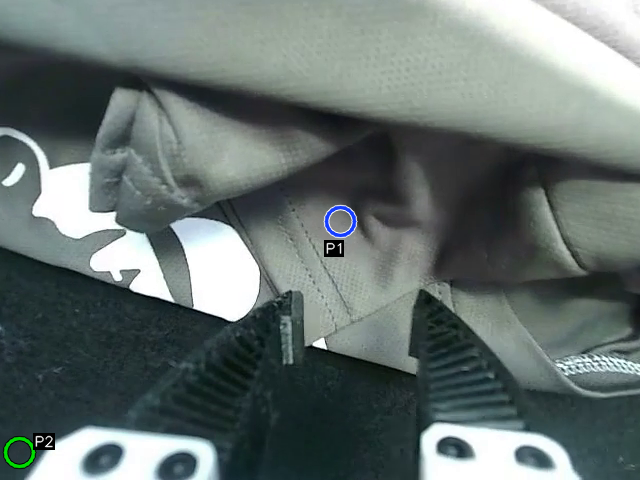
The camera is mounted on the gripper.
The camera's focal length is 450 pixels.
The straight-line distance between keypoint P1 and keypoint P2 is 5.9in.
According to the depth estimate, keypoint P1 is 5.9in from the camera.
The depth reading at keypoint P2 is 6.7in.
